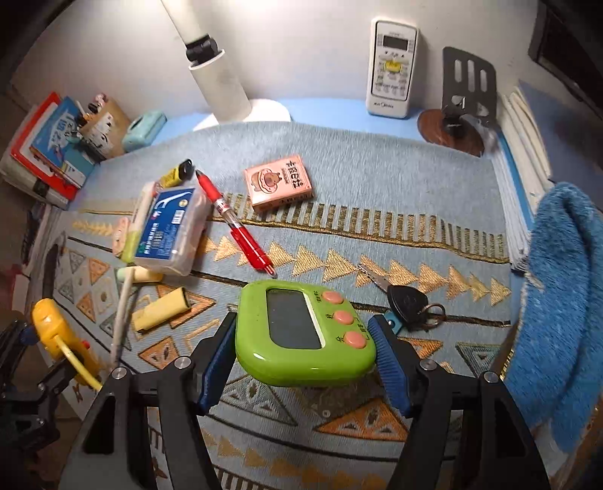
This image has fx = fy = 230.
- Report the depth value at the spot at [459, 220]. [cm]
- About 17.6 cm.
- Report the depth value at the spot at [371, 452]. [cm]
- About 12.8 cm.
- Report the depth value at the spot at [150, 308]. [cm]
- About 18.7 cm.
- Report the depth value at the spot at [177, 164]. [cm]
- About 24.9 cm.
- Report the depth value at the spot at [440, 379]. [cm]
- About 6.4 cm.
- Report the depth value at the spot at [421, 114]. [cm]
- About 22.2 cm.
